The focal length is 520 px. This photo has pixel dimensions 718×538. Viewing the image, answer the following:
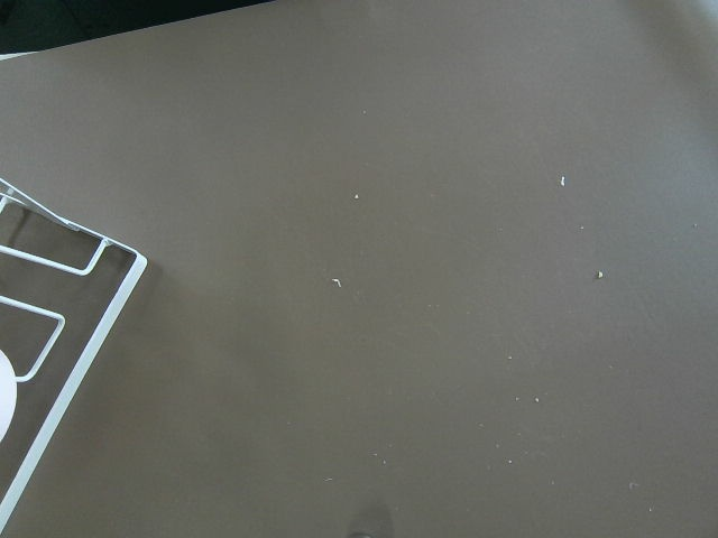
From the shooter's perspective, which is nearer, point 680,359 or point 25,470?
point 25,470

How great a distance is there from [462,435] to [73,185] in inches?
12.45

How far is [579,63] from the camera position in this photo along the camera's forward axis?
15.69 inches

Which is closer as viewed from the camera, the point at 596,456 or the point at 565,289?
the point at 596,456

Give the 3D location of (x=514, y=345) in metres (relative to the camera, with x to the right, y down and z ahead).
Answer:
(0.101, 0.048, 0.342)

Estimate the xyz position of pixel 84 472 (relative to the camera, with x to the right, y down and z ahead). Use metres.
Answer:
(-0.169, 0.123, 0.319)

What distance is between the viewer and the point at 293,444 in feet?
1.065

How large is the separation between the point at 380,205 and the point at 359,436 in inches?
6.13

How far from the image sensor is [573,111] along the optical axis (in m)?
0.387

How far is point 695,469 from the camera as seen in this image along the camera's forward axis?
322 millimetres

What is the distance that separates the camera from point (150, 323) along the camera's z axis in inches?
13.54

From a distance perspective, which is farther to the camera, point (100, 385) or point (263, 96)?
point (263, 96)

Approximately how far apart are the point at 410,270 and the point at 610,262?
138 millimetres

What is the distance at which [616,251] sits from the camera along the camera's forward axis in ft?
1.178

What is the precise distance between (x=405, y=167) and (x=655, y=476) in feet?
0.844

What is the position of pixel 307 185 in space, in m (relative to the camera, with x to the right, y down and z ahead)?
(-0.037, -0.061, 0.370)

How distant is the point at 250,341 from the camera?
13.44 inches

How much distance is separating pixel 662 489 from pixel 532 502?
0.082 meters

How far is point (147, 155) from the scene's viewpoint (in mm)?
375

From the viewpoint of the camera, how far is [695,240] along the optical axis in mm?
362

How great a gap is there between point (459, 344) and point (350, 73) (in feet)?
0.713
